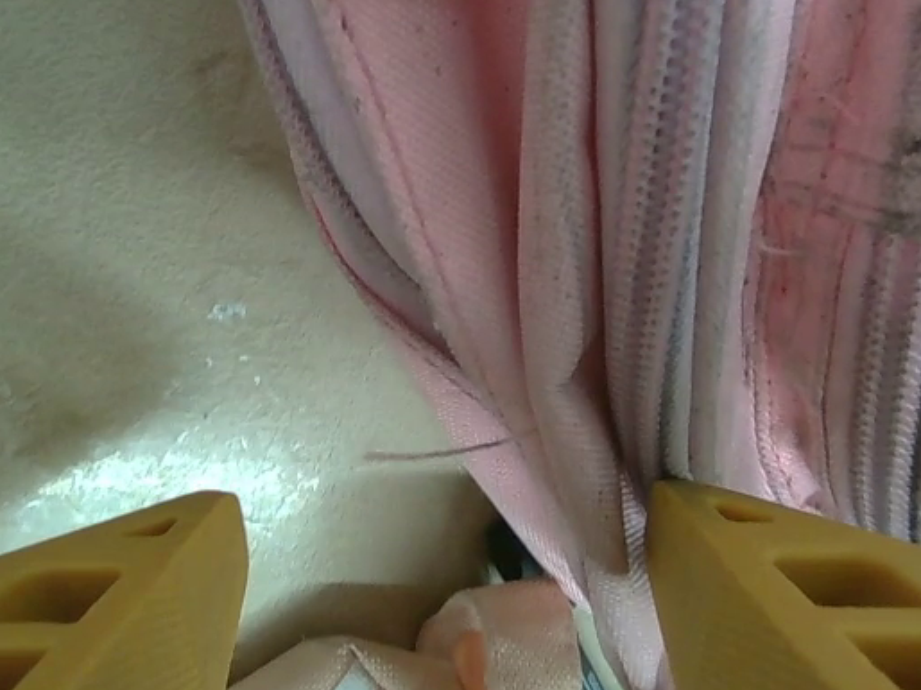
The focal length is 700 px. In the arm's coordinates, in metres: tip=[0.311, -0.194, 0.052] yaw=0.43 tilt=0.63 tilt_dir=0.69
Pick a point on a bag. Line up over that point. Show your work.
Bag: at (645, 112)
Going straight down, the gripper lands at: (320, 407)
Offset right in the image ~ 0.014 m
Offset up in the image ~ 0.054 m
Image right, in the arm's axes = (cos(yaw), sin(yaw)) = (cos(0.43), sin(0.43)) = (0.909, 0.417)
Image up, in the arm's axes = (-sin(yaw), cos(yaw)) = (-0.417, 0.909)
Move = offset right * image right + offset up * image up = 0.014 * (0.909, 0.417) + 0.054 * (-0.417, 0.909) = (-0.010, 0.055) m
New position = tip + move = (0.311, -0.194) + (-0.010, 0.055) = (0.301, -0.139) m
Length of the move = sqrt((-0.010)**2 + 0.055**2) = 0.056 m
Lined up to begin with (within 0.02 m)? 0.056 >= 0.02, so no
